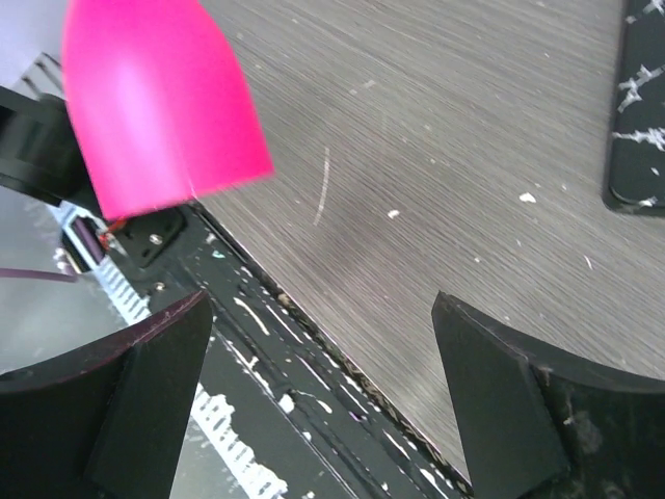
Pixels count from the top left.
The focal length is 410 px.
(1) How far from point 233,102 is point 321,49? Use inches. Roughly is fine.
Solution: 12
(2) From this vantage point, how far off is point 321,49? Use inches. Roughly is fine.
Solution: 17
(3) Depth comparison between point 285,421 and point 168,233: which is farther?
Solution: point 168,233
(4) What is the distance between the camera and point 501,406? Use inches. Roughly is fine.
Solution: 4
